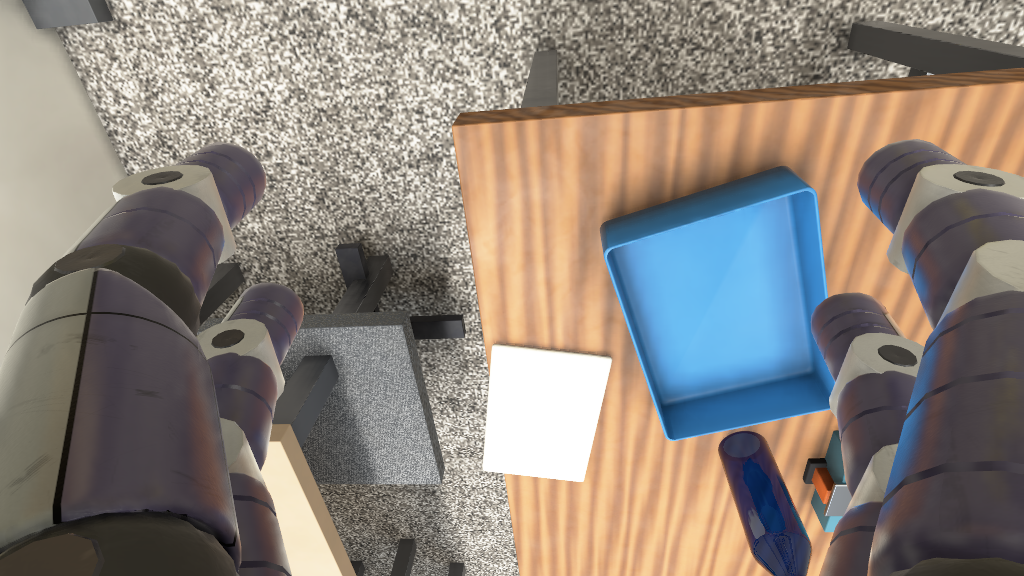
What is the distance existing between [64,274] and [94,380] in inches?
1.73

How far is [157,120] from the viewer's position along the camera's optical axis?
1.31 m

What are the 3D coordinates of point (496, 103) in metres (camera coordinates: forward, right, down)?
(1.226, -0.036, -0.431)

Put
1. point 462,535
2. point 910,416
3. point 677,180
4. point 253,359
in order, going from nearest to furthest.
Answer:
point 910,416
point 253,359
point 677,180
point 462,535

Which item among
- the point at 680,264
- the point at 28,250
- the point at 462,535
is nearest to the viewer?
the point at 680,264

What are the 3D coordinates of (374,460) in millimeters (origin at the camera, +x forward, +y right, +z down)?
(1255, -328, 412)

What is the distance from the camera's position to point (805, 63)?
3.724ft

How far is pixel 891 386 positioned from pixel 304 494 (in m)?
0.96

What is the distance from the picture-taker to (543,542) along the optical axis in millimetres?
809

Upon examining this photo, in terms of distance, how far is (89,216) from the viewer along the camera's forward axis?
127.6 cm

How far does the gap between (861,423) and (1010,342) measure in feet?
0.27

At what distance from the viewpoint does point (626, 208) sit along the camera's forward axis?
51.2 cm

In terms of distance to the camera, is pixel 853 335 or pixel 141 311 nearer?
pixel 141 311

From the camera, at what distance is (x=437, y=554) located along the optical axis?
2.21 metres

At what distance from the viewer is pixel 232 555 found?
0.07m

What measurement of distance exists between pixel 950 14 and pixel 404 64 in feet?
3.76

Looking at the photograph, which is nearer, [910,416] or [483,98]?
[910,416]

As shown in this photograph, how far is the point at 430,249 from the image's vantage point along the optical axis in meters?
1.44

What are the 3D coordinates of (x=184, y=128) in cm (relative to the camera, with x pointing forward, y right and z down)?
(131.4, -81.9, -39.9)

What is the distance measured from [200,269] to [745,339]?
56.4 cm

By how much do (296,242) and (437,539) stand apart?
4.535 ft

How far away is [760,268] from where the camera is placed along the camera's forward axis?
53.3 centimetres

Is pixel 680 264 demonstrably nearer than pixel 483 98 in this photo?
Yes
